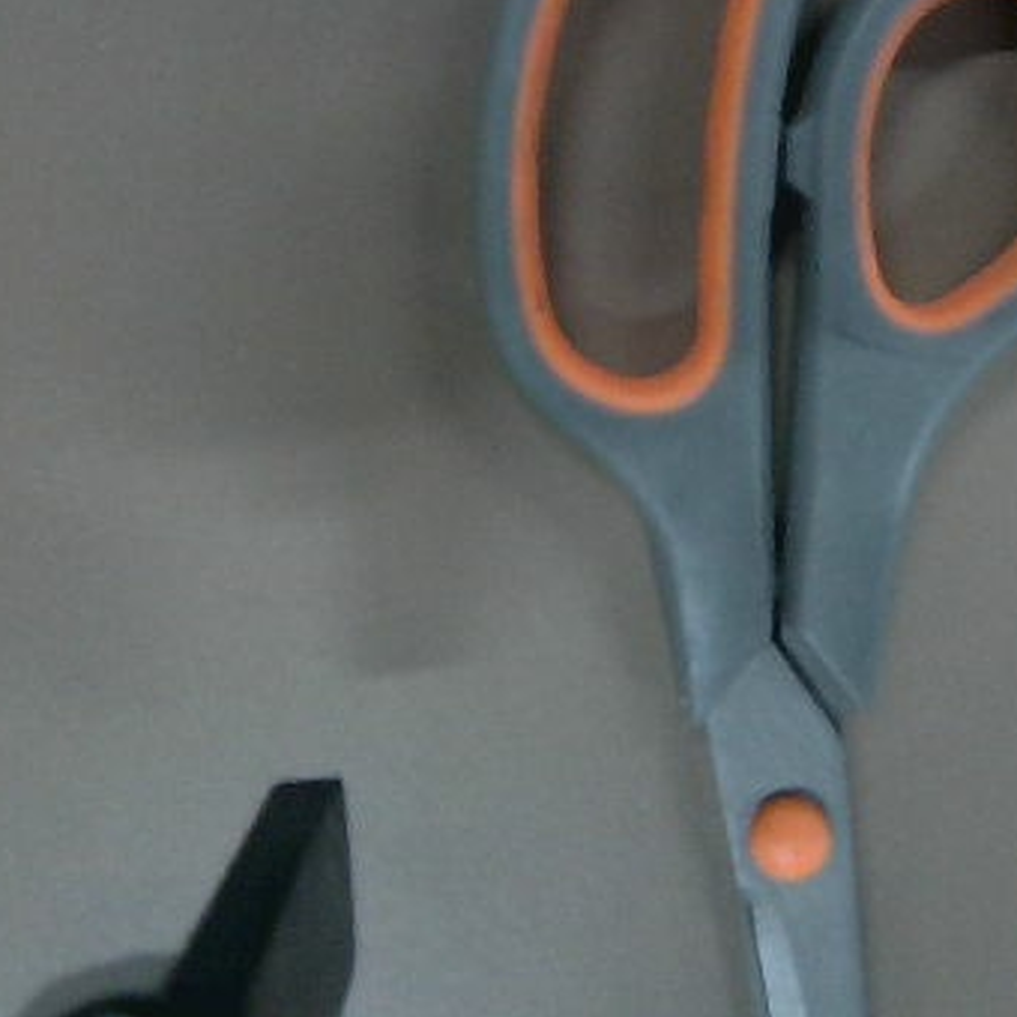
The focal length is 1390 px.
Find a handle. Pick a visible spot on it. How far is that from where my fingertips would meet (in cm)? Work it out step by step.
Where the fingertips would meet: at (740, 807), depth ≈ 16.0 cm
Handle: at (680, 435), depth ≈ 15.9 cm
Ahead = object depth − fingertip depth = 15.9 − 16.0 = -0.1 cm
Right of the fingertips ≈ -0.7 cm
Down from the fingertips ≈ -4.3 cm
Straight-line distance = √(ahead² + right² + down²) = √((-0.1)² + (-0.7)² + (-4.3)²) = 4.4 cm
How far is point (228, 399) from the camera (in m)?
0.163
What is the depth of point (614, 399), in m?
0.158
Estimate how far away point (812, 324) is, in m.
0.163
